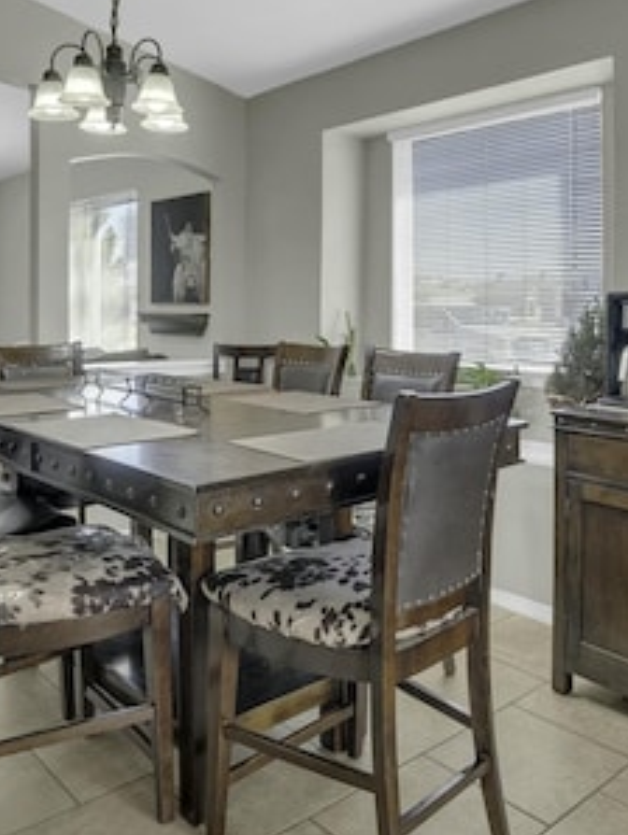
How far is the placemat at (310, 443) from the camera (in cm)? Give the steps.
Opposite edges: (235, 443), (384, 419)
Actual span ~ 36.5 cm
Span in the image = sqrt((384 - 235)**2 + (443 - 419)**2) = 151 px
Focal length ~ 810 px
Distance from the camera = focal length * actual span / span in the image = 810 * 36.5 / 151 = 195.8 cm
